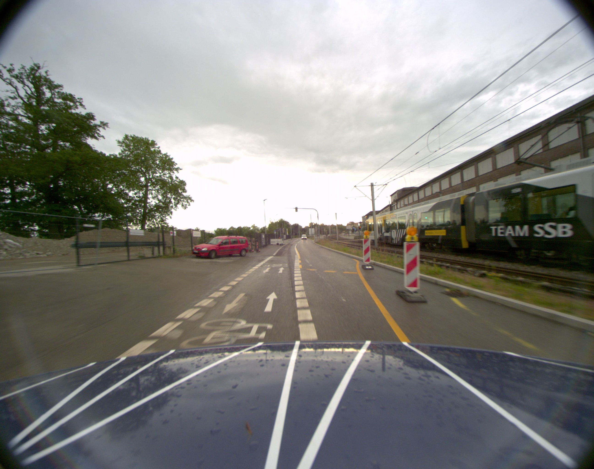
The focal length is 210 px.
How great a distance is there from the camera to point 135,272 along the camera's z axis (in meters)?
8.90

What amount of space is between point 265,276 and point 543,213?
1155 cm

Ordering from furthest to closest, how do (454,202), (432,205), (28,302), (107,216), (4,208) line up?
(107,216) → (4,208) → (432,205) → (454,202) → (28,302)

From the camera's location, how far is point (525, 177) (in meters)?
8.70

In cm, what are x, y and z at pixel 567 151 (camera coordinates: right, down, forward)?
(3533, -1112, 2734)

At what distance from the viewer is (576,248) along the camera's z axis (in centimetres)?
704

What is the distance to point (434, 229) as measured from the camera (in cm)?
1433

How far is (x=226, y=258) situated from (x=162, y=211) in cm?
3559

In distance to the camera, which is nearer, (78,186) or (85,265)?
(85,265)

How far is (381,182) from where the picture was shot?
2429 cm

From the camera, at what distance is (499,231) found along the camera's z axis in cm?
958

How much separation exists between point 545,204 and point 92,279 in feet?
57.7

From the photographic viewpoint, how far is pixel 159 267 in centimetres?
1042

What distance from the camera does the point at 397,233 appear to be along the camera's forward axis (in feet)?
66.4

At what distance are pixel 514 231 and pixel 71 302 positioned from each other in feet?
50.9

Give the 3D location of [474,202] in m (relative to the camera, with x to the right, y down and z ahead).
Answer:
(9.46, -1.85, 11.16)

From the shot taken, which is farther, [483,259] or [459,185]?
[459,185]

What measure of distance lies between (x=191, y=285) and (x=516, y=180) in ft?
46.1

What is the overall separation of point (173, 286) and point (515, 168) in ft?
164

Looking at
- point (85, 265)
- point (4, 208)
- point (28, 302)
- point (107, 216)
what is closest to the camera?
point (28, 302)

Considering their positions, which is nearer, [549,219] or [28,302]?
[28,302]

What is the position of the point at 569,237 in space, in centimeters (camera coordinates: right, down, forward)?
(930, 2, 716)

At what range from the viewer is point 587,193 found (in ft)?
21.8
